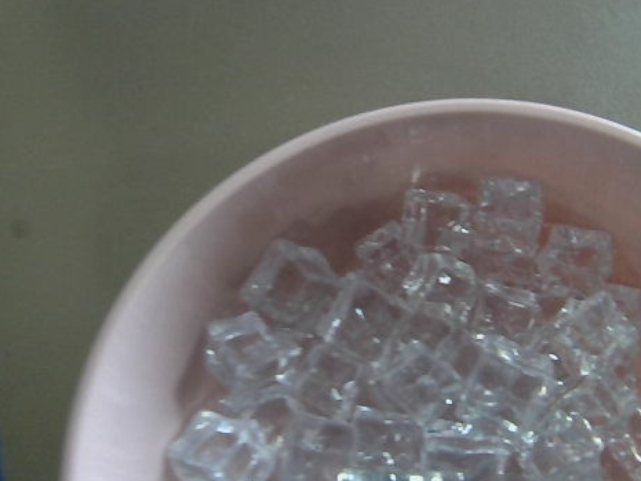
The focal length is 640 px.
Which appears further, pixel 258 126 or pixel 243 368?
pixel 258 126

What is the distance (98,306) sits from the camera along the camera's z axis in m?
0.260

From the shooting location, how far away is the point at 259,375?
21.3 centimetres

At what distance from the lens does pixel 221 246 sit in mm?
189

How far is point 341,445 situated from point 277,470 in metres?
0.022

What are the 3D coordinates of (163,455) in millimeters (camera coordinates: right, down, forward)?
(-49, 68, 206)

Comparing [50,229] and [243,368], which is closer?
[243,368]

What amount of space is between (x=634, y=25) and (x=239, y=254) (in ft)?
0.597

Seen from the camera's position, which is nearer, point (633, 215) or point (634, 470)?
point (633, 215)

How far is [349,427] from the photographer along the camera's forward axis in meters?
0.211

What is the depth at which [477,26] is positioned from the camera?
250 millimetres

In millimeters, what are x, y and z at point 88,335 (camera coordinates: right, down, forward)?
(-93, 38, 260)

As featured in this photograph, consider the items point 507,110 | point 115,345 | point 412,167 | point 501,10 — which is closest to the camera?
point 507,110

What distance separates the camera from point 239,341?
8.40 inches

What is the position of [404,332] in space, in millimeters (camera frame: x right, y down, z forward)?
(27, 30, 208)

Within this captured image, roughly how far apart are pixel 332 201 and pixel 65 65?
0.432 ft

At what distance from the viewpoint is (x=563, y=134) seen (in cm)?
16.6

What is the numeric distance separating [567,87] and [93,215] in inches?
7.74

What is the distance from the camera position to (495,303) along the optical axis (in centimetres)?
21.0

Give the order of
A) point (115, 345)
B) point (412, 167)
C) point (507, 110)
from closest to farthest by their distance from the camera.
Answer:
point (507, 110) < point (115, 345) < point (412, 167)

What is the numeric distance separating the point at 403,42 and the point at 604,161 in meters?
0.107

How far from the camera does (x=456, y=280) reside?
209 millimetres

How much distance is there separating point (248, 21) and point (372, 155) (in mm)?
105
